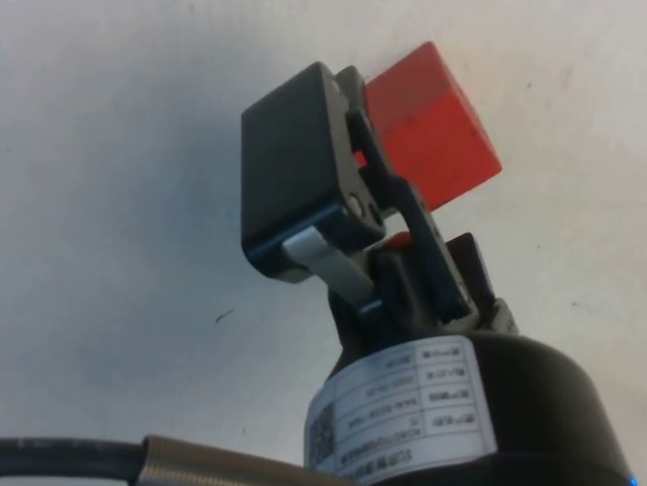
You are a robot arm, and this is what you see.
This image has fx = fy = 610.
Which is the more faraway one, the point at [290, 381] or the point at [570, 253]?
point at [290, 381]
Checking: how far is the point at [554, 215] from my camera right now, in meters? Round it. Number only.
0.35
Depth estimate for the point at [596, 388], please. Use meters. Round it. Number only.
0.46
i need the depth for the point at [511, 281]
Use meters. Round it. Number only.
0.38
